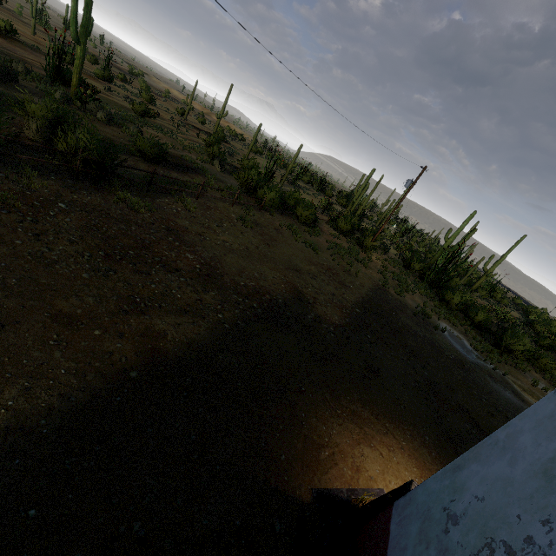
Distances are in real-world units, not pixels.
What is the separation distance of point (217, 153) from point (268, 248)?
17865 millimetres

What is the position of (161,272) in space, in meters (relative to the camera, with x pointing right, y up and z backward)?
(-2.95, 0.14, -7.02)

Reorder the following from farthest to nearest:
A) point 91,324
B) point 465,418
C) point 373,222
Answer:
1. point 373,222
2. point 465,418
3. point 91,324

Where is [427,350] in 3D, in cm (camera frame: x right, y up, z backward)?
(662, -320, -1227)

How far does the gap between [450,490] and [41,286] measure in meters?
6.67

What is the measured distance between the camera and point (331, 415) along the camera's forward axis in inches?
224

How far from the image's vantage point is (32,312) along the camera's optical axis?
14.4 feet

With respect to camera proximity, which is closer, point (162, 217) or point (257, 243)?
point (162, 217)

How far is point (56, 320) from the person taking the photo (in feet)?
14.6

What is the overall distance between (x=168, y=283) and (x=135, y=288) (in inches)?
32.2

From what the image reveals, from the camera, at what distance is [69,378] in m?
3.83

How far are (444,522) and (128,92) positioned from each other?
61.7m

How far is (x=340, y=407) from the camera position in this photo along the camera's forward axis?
6066 millimetres

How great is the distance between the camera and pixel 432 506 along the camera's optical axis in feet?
9.98

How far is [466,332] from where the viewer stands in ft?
61.9

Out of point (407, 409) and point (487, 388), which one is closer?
point (407, 409)

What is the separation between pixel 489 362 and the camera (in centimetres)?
1603

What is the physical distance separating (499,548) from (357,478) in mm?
3044

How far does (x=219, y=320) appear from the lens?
636 cm

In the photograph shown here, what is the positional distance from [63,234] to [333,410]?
730 centimetres

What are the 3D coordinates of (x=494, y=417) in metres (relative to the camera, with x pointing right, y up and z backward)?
(7.84, -5.04, -10.05)

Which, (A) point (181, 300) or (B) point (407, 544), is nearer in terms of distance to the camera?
(B) point (407, 544)

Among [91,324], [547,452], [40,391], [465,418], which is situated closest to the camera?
[547,452]
